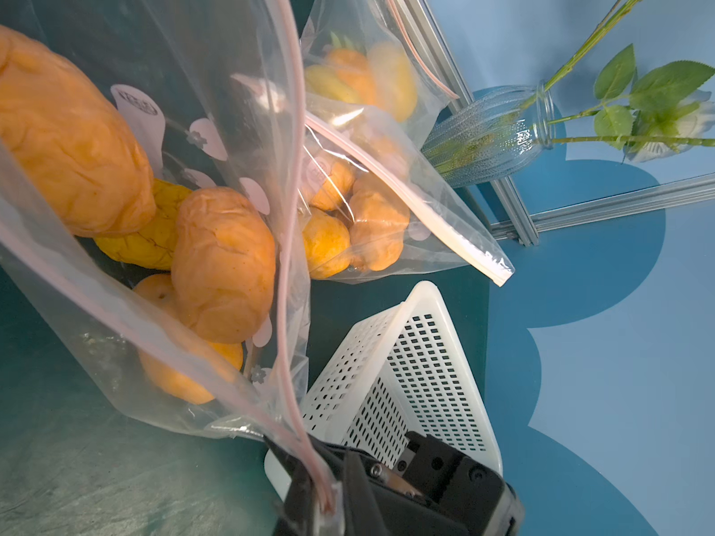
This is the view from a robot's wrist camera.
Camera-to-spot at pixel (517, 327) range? Somewhere near 72.7 cm.
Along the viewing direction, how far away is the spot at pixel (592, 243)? Estimated at 70.7 cm.
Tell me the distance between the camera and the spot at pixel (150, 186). I'd estimate 15.2 cm.
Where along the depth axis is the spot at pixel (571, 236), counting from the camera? Around 73.1 cm.
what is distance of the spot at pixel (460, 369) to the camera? Estimated at 39.3 cm.
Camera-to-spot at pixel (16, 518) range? Its depth is about 14.2 cm.
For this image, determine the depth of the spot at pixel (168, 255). It's 17.1 cm away.
